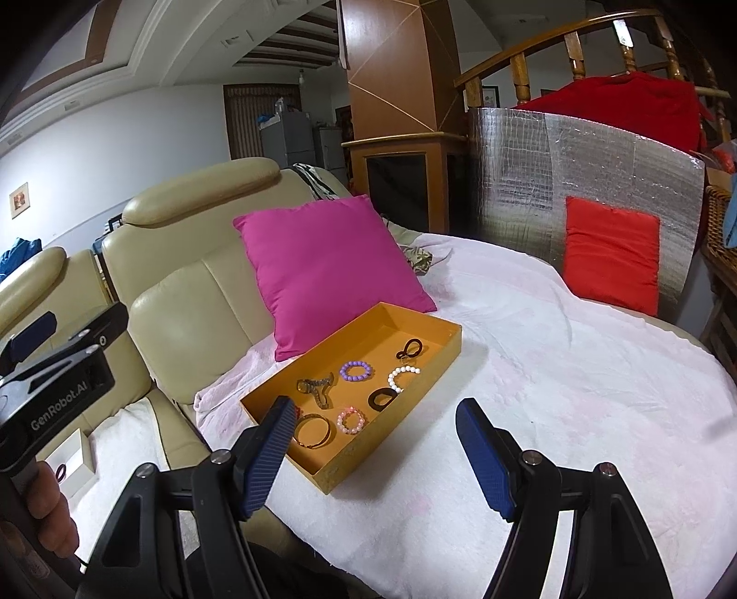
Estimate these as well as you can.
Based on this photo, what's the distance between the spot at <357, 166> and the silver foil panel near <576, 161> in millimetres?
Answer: approx. 885 millimetres
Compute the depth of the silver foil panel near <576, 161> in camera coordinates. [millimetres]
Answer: approx. 713 millimetres
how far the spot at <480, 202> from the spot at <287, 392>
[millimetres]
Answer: approx. 1057 millimetres
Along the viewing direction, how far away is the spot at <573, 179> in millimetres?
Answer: approx. 761 millimetres
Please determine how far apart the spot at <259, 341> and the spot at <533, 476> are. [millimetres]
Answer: approx. 628 millimetres
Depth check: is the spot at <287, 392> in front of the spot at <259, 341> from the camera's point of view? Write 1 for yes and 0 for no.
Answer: 1
